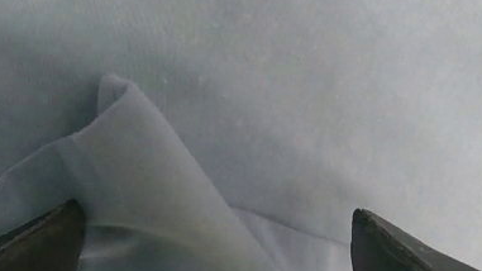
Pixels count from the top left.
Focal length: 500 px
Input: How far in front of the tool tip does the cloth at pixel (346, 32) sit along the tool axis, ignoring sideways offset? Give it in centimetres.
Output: 6.7 cm
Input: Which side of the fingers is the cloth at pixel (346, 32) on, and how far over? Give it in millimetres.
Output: right by 45 mm
